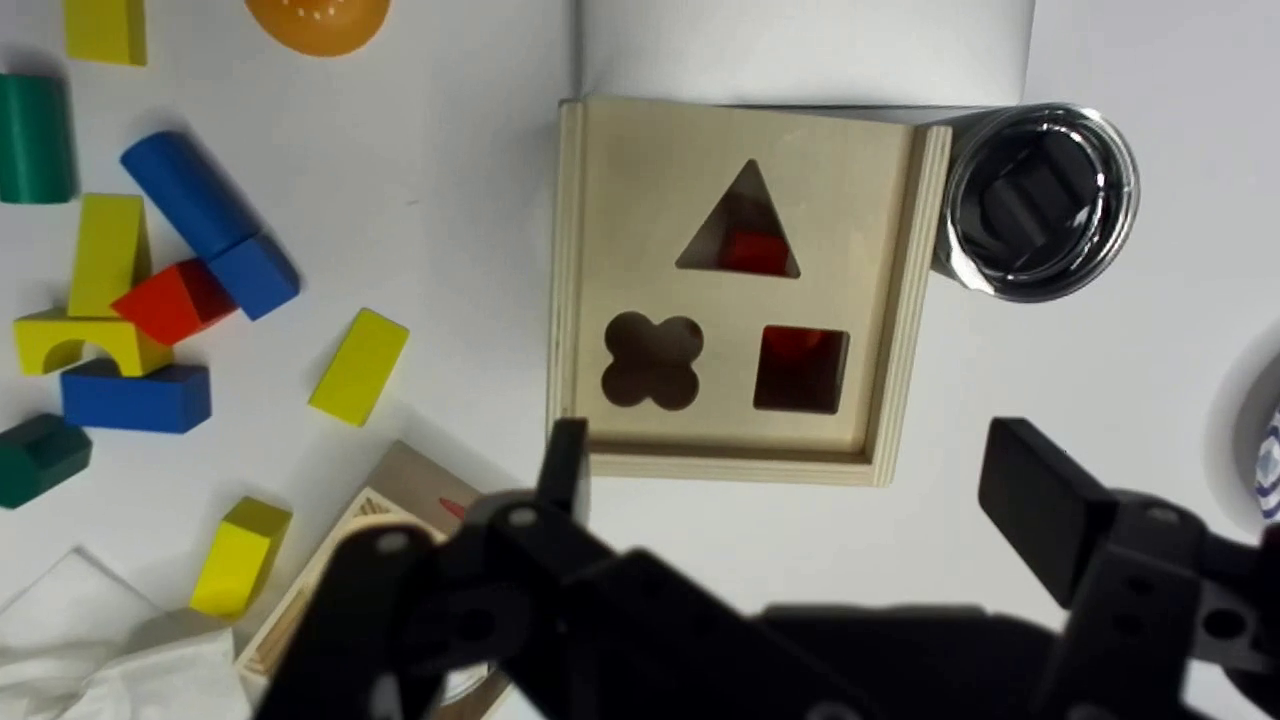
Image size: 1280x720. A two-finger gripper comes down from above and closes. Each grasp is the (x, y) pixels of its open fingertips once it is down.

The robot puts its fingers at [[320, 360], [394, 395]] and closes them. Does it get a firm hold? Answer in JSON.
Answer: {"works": true}

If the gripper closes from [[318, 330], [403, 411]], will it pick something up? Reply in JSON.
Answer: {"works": false, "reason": "blocked"}

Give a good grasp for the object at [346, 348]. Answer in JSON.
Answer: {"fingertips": [[318, 347], [405, 389]]}

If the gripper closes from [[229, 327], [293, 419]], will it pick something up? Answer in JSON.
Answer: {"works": false, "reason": "finger_hits_object"}

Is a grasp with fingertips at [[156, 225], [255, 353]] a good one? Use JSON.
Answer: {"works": true}

